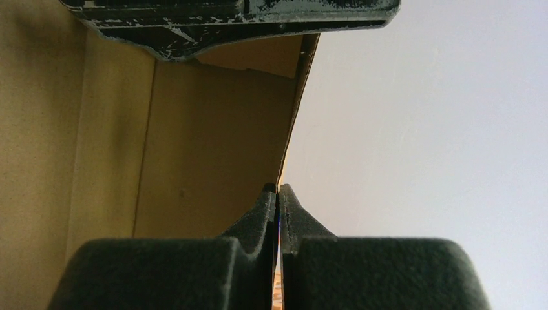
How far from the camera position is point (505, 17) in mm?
513

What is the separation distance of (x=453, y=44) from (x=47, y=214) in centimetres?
65.6

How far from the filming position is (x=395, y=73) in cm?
57.4

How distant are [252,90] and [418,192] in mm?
577

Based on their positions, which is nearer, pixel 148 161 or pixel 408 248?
pixel 408 248

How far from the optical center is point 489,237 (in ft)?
2.04

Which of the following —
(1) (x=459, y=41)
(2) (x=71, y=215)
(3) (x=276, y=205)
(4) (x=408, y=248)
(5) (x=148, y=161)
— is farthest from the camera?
(1) (x=459, y=41)

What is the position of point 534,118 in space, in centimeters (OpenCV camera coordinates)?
(50.2, -8.1, 54.5)

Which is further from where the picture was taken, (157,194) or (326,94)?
(326,94)

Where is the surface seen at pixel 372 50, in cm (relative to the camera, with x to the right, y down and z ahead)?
(19.1, -22.5, 57.2)

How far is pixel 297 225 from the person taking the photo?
88mm

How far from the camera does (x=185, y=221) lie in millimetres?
187

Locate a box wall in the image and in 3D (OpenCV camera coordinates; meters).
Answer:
(207, 143), at (-0.045, -0.011, 0.178)

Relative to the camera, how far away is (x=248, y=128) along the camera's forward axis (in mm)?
173

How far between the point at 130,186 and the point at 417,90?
0.57 metres

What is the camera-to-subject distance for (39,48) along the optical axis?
106mm

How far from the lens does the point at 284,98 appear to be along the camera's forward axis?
16.5 centimetres

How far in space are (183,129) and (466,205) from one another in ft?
2.15
